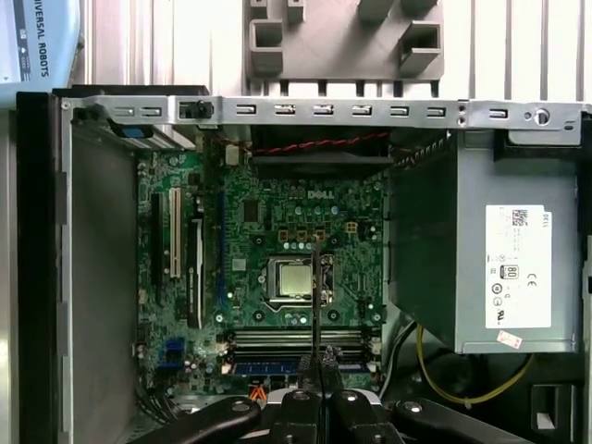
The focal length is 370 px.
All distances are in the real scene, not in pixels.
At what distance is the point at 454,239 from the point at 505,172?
0.170 ft

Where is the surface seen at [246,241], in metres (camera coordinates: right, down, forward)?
(-0.048, 0.015, 0.365)

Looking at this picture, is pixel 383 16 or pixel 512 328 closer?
pixel 512 328

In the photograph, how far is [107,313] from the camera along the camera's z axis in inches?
11.89

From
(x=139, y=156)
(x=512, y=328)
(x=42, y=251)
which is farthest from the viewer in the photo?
(x=139, y=156)

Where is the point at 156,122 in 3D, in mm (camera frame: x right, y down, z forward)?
(-78, -59, 206)

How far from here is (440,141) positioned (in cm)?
25.0

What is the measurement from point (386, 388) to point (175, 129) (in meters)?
0.308

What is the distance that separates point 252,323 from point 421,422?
279mm

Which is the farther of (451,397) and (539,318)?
(451,397)

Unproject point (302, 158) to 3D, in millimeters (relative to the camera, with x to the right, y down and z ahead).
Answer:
(5, -41, 222)

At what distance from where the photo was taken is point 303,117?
0.685ft

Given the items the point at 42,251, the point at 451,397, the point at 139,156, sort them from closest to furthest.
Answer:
the point at 42,251, the point at 451,397, the point at 139,156

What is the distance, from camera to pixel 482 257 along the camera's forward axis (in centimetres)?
22.8

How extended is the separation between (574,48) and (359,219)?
0.976ft

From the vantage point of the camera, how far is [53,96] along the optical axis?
20.6 centimetres

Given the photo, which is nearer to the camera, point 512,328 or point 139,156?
point 512,328

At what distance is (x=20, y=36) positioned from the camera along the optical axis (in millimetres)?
334

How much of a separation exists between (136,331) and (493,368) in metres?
0.353

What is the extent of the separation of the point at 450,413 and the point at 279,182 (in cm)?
28.6

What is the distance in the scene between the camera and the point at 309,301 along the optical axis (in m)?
0.363

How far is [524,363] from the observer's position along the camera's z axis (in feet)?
0.961

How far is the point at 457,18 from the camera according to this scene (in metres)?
0.382
